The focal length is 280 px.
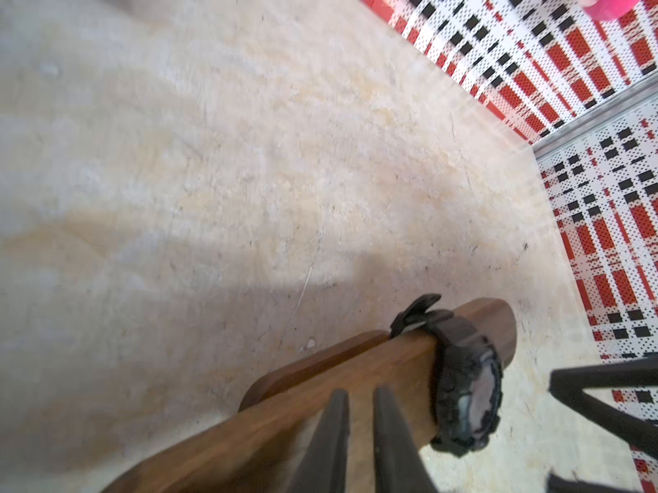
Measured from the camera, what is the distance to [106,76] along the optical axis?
194 millimetres

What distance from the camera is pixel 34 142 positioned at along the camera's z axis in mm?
165

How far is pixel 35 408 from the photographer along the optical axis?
13.6 cm

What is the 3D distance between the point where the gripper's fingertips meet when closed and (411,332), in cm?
6.9

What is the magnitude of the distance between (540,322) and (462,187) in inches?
9.11

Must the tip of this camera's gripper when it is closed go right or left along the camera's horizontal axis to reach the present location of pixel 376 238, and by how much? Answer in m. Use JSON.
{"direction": "right", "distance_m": 0.038}

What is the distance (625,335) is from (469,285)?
49.4cm

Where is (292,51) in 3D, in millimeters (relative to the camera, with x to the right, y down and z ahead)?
(-36, -191, 295)

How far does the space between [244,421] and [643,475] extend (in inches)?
31.31

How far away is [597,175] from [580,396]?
28.61 inches

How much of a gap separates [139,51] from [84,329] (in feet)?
0.584

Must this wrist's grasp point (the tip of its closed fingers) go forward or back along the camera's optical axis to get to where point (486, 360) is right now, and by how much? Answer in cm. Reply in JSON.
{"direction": "forward", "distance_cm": 4.0}

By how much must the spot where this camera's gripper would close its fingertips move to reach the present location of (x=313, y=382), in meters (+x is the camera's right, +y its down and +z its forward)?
(-0.016, 0.002, 0.020)

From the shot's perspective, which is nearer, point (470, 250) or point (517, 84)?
point (470, 250)

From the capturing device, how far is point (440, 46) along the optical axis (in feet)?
1.696

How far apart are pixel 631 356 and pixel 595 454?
27.5 cm

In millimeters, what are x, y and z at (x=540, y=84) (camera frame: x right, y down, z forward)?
(469, -337, 563)

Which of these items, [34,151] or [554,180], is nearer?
[34,151]

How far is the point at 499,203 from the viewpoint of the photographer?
0.449 meters

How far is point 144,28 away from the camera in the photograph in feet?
0.714

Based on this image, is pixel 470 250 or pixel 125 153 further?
pixel 470 250

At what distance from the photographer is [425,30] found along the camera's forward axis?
0.494 m

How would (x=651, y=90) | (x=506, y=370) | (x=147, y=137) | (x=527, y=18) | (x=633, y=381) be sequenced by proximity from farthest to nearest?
(x=651, y=90) > (x=527, y=18) > (x=506, y=370) > (x=147, y=137) > (x=633, y=381)

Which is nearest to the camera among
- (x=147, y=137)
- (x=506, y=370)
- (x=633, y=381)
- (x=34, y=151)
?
(x=633, y=381)

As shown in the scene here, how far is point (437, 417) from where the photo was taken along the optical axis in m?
0.133

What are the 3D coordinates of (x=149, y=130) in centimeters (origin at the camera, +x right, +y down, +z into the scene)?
(-11.7, -7.2, 19.6)

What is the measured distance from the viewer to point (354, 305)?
23.5cm
